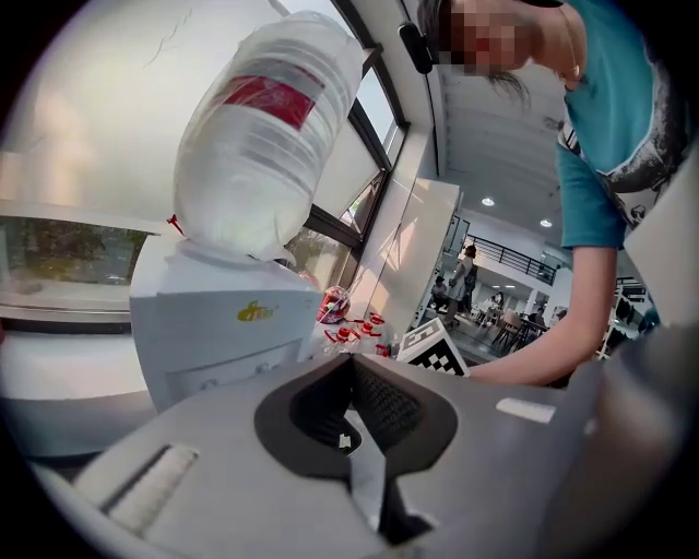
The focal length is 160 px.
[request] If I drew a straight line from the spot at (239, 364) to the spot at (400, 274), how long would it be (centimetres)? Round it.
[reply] 133 centimetres.
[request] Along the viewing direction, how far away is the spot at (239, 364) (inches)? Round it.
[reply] 8 inches.
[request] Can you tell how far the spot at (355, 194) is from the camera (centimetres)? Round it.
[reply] 138 centimetres.
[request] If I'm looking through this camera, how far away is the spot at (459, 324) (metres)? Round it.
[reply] 3.29 metres.
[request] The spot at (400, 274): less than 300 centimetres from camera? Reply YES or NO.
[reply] YES.
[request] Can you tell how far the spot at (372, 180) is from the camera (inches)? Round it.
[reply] 58 inches.
